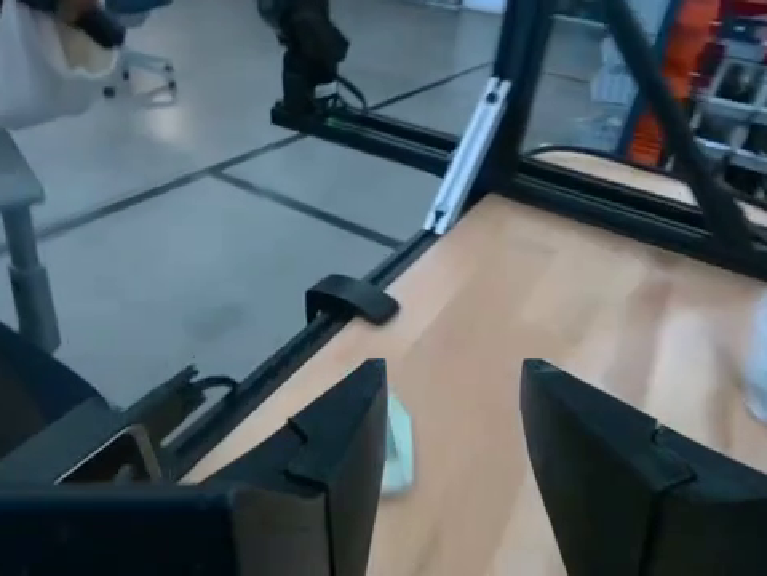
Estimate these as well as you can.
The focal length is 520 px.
how far is the cup near <398, 448> off the gripper centerline, left or right? Tell me briefly.
Should be 0.5 in left.
how far is the black frame rail near <278, 354> off the gripper centerline, left or right? Tell me briefly.
Should be 3.3 in left.
What advance is still needed to bring the fingertips level with the cup near <398, 448>? Tell me briefly.
About 4.5 in along the axis.
To aim straight at the cup near <398, 448>, how far up or down in the gripper's own frame should the gripper travel? Tell me briefly.
Moving 4.2 in down aligns it.
How far from the camera would you say the black frame rail near <278, 354> is? Tell me briefly.
I'd say 12.1 in.
